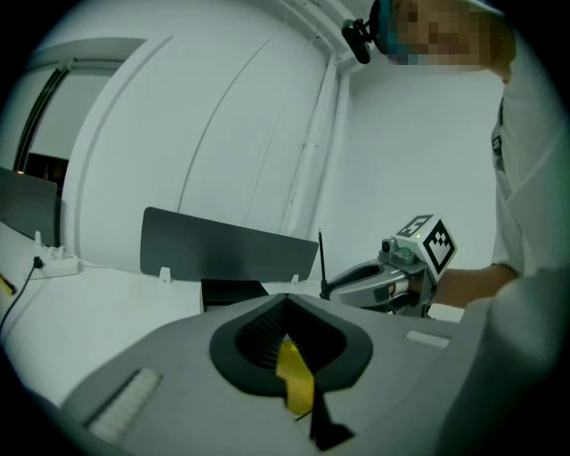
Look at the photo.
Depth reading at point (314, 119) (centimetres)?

70.3

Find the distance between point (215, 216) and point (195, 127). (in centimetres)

39.9

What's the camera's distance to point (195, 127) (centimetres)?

42.4

